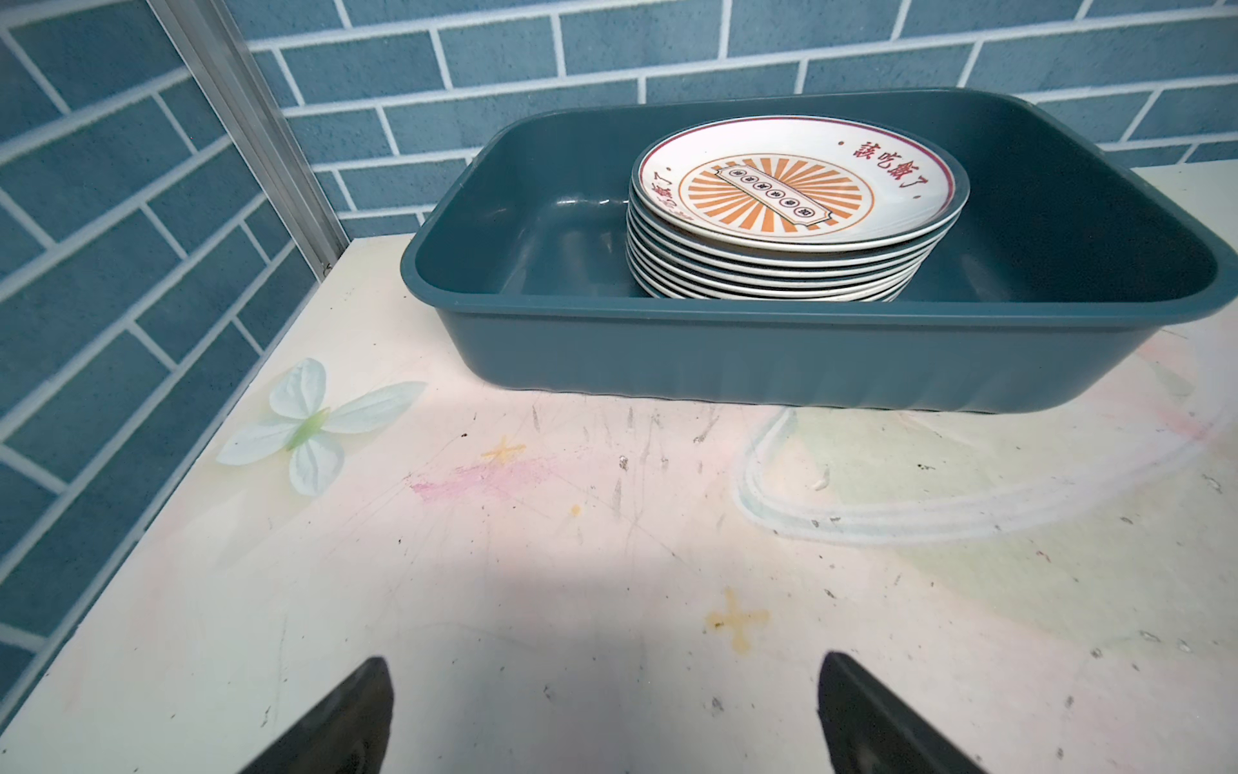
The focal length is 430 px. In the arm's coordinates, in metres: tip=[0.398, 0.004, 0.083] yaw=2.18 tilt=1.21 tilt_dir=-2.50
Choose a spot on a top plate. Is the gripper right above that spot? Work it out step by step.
Top plate: at (793, 181)
Where the gripper would land: (615, 740)
Offset right in the picture ~ 0.126 m
Offset up in the picture ~ 0.269 m
Picture right, in the arm's axes = (cos(yaw), sin(yaw)) = (cos(2.18), sin(2.18)) = (-0.572, 0.820)
Picture up, in the arm's axes = (-sin(yaw), cos(yaw)) = (-0.820, -0.572)
Move = offset right * picture right + offset up * picture up = 0.126 * (-0.572, 0.820) + 0.269 * (-0.820, -0.572) = (-0.293, -0.051) m
Goal = tip + move = (0.398, 0.004) + (-0.293, -0.051) = (0.105, -0.047) m
Distance to move = sqrt((-0.293)**2 + (-0.051)**2) = 0.297 m
Lined up (within 0.02 m)? 0.297 >= 0.02, so no
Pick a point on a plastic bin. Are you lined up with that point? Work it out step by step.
Plastic bin: at (1072, 262)
Where the gripper would land: (615, 740)
Offset right in the picture ~ 0.252 m
Offset up in the picture ~ 0.189 m
Picture right, in the arm's axes = (cos(yaw), sin(yaw)) = (cos(2.18), sin(2.18)) = (-0.572, 0.820)
Picture up, in the arm's axes = (-sin(yaw), cos(yaw)) = (-0.820, -0.572)
Move = offset right * picture right + offset up * picture up = 0.252 * (-0.572, 0.820) + 0.189 * (-0.820, -0.572) = (-0.299, 0.099) m
Goal = tip + move = (0.398, 0.004) + (-0.299, 0.099) = (0.099, 0.103) m
Distance to move = sqrt((-0.299)**2 + 0.099**2) = 0.315 m
Lined up (within 0.02 m)? 0.315 >= 0.02, so no
